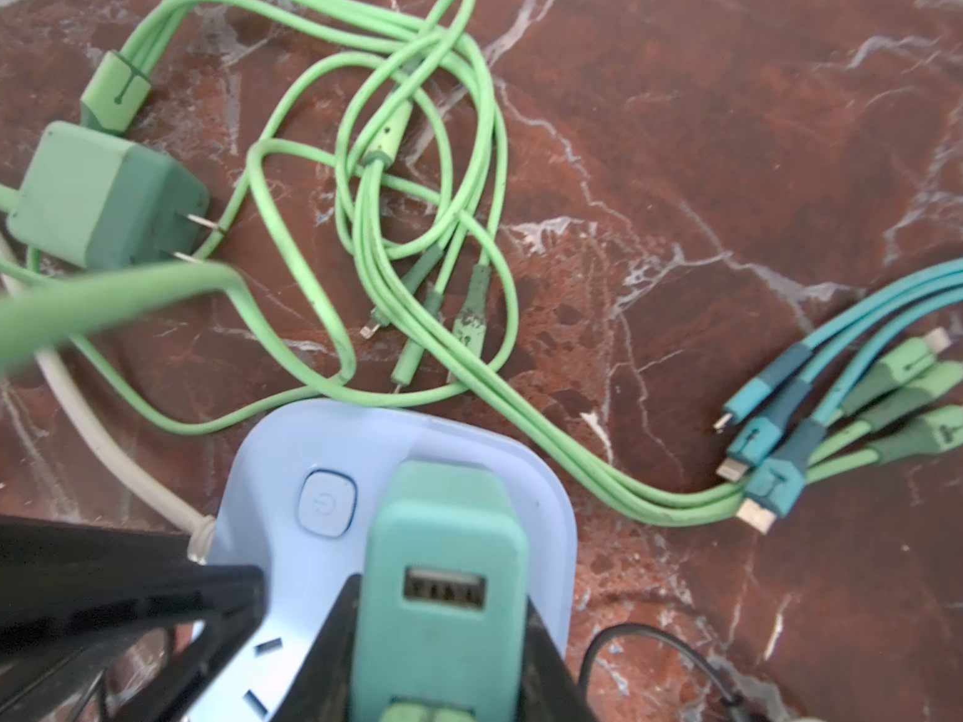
How far to the left or right of where the gripper is pointing is the teal charger plug @ (x=443, y=599)? Answer in cm. 0.4 right
